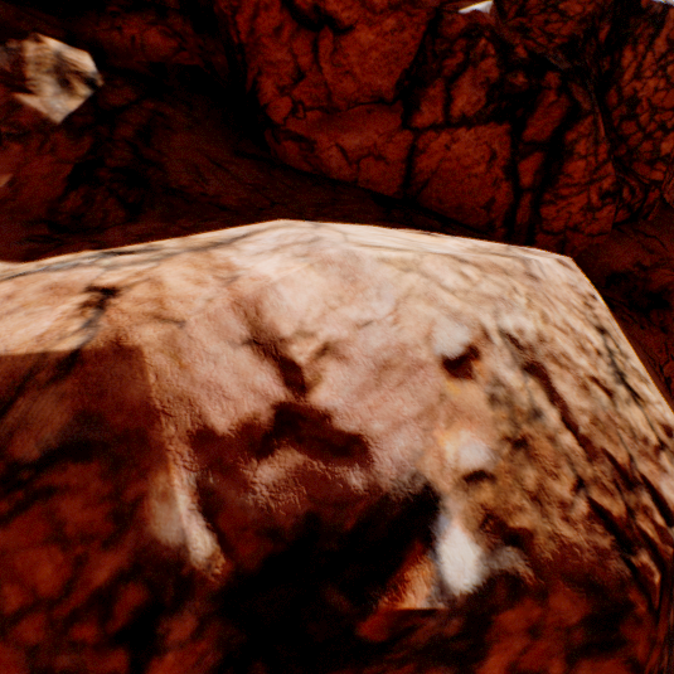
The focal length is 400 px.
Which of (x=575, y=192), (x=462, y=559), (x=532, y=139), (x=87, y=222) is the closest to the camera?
(x=462, y=559)

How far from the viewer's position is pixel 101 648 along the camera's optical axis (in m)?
2.42

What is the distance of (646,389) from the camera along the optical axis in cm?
521

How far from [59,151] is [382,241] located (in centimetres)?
657

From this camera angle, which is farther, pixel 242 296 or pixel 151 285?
pixel 151 285

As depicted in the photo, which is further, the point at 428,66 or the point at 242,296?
the point at 428,66

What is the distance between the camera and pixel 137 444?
9.14 ft

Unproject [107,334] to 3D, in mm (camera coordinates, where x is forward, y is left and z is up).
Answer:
(3217, 1786, 28)

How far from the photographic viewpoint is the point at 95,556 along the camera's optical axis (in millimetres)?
2569

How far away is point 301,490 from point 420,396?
137cm

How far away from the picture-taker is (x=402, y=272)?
466 centimetres

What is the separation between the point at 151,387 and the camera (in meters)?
2.92

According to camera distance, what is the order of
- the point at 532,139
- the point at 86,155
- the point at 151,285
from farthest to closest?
the point at 532,139 > the point at 86,155 > the point at 151,285

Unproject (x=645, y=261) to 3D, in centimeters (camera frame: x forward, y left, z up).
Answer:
(1211, -962, 237)

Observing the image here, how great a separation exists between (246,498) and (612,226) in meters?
14.3

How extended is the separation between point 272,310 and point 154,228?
3.65 meters

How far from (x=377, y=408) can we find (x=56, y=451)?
234cm

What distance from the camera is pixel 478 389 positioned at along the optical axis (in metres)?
3.91

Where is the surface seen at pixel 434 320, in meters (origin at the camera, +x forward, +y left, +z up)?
(4.32, -1.05, 0.18)

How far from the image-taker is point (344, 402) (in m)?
3.45

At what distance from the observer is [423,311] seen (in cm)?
436

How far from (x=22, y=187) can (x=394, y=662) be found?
871cm
